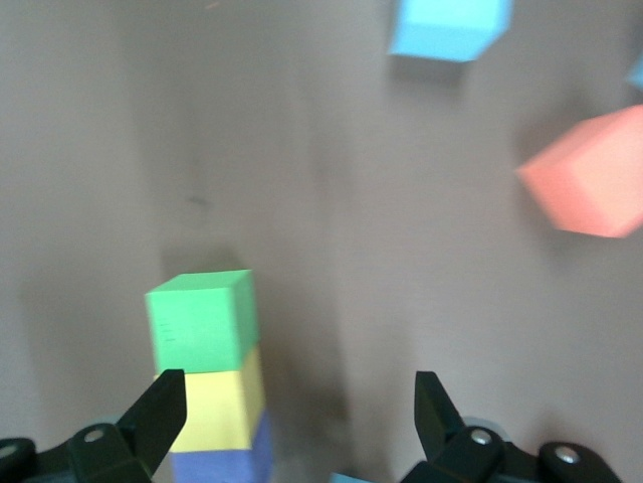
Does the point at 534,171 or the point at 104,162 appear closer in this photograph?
the point at 534,171

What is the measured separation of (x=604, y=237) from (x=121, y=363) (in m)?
0.421

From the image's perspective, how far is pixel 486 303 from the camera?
319 mm

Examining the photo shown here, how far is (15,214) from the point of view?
331 mm

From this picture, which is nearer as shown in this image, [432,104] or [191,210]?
[432,104]

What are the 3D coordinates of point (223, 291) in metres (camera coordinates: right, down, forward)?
(-0.070, 0.032, 0.271)

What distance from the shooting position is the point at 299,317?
330 mm

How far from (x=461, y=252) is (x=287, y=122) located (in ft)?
0.571

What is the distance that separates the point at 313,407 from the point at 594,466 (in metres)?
0.273

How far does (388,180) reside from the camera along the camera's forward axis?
1.020 ft

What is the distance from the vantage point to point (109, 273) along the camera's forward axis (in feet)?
1.095

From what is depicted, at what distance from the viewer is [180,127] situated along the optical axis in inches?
12.37

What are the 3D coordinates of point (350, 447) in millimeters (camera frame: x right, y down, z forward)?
(23, 179, 344)

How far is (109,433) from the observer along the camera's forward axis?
10.5cm

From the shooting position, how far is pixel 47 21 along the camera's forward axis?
30.8 cm

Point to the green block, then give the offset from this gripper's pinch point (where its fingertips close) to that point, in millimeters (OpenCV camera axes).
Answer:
(200, 319), offset (-77, -10, 109)

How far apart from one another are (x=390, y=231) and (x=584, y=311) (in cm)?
17.2

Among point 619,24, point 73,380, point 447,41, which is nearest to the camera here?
point 447,41
